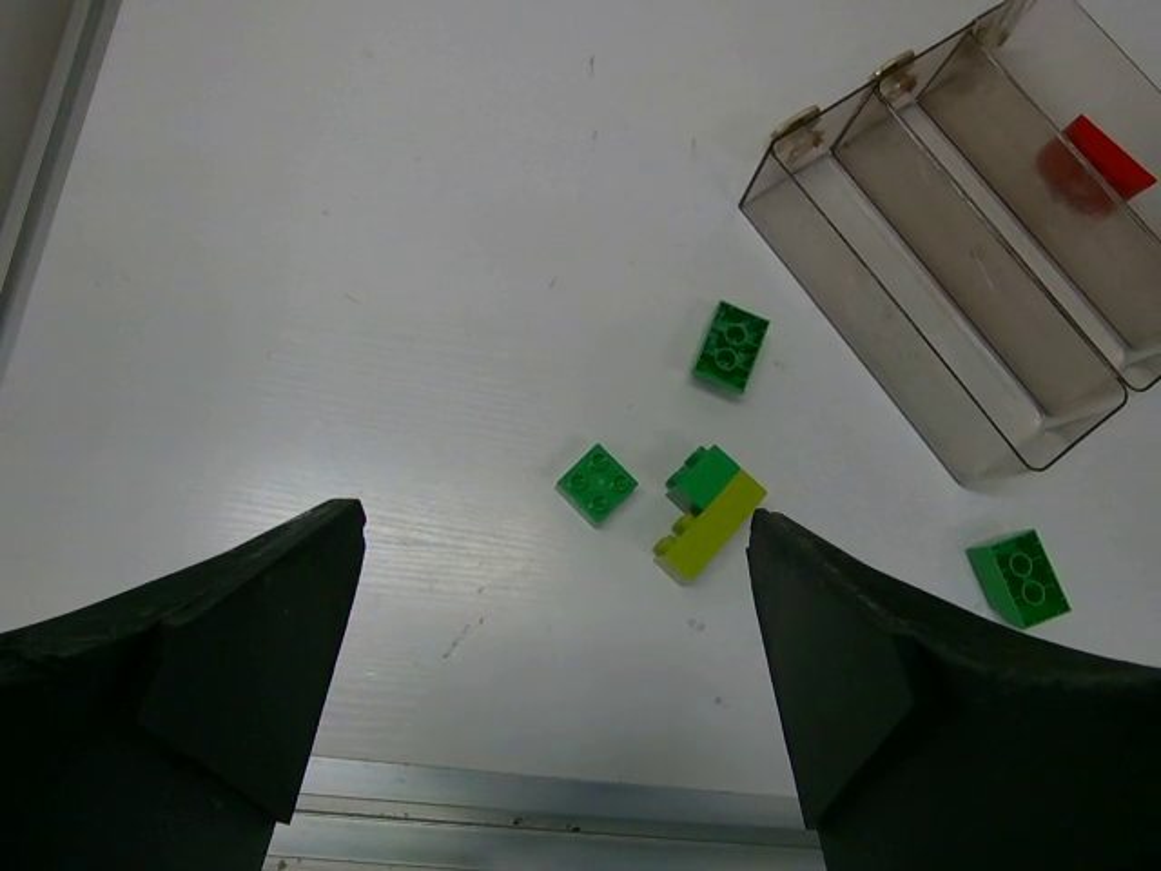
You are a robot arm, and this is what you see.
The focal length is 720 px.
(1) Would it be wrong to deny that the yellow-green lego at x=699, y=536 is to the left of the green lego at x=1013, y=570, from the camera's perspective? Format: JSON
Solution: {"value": "yes"}
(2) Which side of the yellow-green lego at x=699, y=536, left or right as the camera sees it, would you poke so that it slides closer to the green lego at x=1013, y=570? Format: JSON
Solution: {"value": "left"}
